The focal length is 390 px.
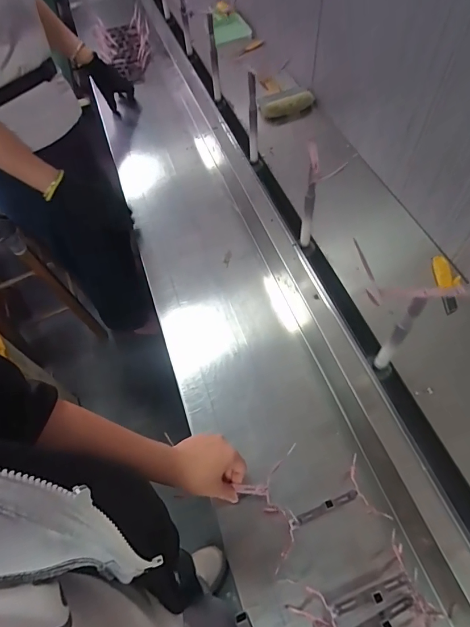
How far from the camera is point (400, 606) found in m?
0.462

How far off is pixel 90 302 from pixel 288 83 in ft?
3.551

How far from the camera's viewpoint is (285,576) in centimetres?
53.6

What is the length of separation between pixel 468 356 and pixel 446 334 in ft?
0.170

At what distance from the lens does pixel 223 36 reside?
3.687 feet

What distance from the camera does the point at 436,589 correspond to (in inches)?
20.49

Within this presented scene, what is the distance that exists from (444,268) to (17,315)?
4.952 ft

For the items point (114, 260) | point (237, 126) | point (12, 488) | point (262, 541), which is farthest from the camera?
point (114, 260)

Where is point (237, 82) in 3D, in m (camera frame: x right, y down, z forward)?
(0.006, -0.577, 0.962)

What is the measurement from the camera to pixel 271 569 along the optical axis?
53.8 cm

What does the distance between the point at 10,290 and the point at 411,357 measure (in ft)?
4.660

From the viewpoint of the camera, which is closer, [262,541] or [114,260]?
[262,541]

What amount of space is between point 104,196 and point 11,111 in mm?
510

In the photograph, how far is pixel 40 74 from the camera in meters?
0.790

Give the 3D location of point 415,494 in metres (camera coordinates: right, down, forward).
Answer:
(0.261, 0.261, 0.581)

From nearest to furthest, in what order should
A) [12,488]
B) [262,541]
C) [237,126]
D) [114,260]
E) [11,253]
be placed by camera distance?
[12,488] → [262,541] → [237,126] → [11,253] → [114,260]

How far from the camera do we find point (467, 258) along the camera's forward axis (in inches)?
25.52

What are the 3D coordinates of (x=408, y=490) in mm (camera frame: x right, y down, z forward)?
(252, 258, 586)

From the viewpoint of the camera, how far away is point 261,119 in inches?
36.79

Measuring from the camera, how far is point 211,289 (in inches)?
31.74

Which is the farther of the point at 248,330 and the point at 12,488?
the point at 248,330

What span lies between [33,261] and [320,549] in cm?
115.1

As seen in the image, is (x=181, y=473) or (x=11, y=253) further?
(x=11, y=253)
